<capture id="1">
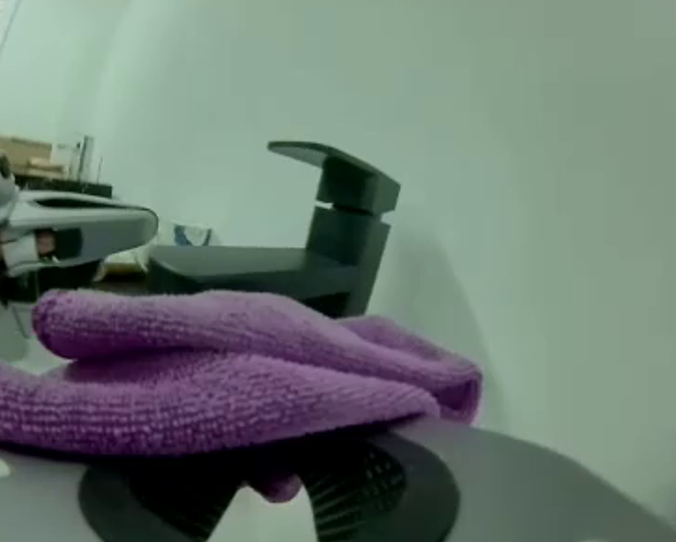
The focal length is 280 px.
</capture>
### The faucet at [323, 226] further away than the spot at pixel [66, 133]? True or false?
false

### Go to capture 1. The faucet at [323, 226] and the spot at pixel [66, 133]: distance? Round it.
184 cm

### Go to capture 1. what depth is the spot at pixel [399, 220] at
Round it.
22 cm

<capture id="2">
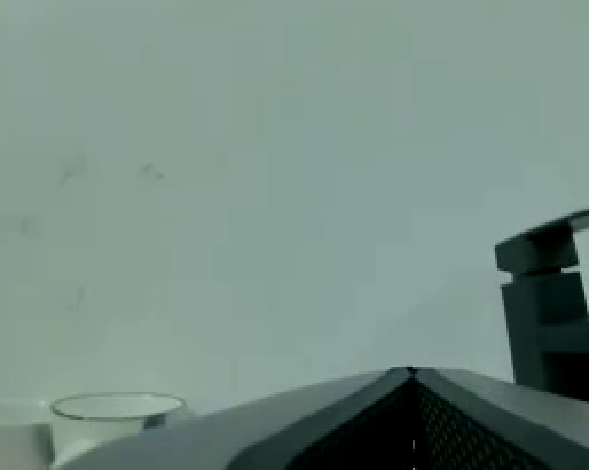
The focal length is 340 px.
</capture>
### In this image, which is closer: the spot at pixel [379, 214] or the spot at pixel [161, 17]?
the spot at pixel [379, 214]

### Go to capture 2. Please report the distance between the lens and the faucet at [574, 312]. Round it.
16 cm

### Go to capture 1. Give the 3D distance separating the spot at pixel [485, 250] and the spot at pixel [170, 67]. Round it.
72 cm

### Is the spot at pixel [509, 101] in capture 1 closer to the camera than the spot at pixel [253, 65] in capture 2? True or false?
true

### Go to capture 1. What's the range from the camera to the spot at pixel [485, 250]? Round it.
19 cm

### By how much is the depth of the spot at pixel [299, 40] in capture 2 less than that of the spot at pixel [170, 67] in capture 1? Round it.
17 cm

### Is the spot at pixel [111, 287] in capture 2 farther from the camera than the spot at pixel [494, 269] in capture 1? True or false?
true

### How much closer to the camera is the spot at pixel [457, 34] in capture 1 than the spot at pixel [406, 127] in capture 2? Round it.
9 cm

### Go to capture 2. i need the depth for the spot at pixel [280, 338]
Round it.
24 cm

